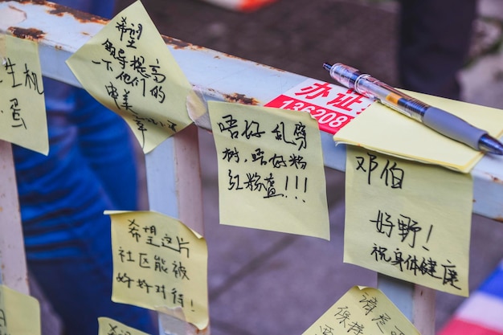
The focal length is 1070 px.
the red and white sticker depth value ... 27.6 in.
the point at x=419, y=157 depth from viewpoint ... 24.9 in.
the transparent pen barrel distance to camera ... 27.1 in.
sensor-to-point at x=310, y=122 distance ... 26.4 in.
